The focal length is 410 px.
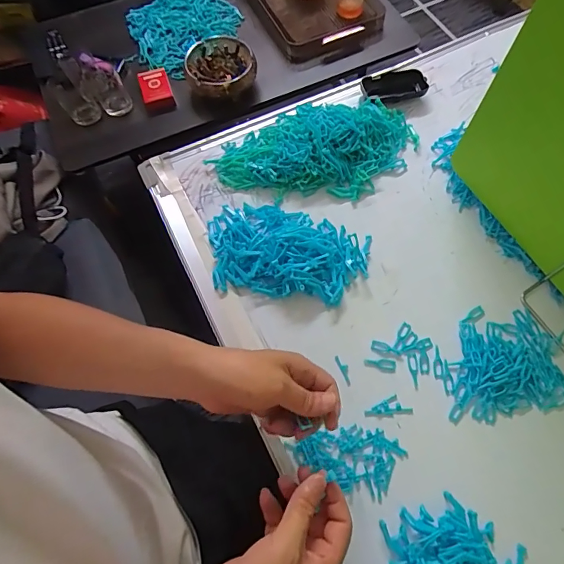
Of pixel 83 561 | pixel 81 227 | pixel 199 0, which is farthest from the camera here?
pixel 199 0

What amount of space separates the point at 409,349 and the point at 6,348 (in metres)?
0.42

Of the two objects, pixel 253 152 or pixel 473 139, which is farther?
pixel 253 152

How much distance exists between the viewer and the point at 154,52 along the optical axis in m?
0.90

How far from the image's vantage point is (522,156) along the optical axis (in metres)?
0.49

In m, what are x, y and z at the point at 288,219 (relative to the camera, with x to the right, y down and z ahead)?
(0.011, -0.090, 0.577)

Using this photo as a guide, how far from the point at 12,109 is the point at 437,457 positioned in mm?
1476

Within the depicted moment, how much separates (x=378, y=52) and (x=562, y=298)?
0.64 metres

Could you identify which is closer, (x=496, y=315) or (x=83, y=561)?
(x=83, y=561)

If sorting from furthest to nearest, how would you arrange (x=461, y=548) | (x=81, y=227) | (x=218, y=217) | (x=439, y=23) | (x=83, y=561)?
(x=439, y=23) > (x=81, y=227) > (x=218, y=217) > (x=461, y=548) > (x=83, y=561)

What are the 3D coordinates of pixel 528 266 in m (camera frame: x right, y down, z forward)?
(0.341, -0.022, 0.538)

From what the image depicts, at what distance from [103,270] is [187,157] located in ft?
1.00

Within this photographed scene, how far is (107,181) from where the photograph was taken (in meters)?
1.29

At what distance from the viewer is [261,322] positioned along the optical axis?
53.9 cm

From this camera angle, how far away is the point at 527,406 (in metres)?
0.48

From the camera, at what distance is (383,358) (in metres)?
0.51

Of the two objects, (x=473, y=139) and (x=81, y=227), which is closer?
(x=473, y=139)

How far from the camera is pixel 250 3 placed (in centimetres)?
95.2

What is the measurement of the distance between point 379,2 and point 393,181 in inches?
20.78

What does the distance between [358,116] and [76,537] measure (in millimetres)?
567

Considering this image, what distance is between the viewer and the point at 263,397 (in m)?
0.38

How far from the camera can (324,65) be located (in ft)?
2.78

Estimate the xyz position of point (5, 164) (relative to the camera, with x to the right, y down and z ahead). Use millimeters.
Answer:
(-542, -236, 852)
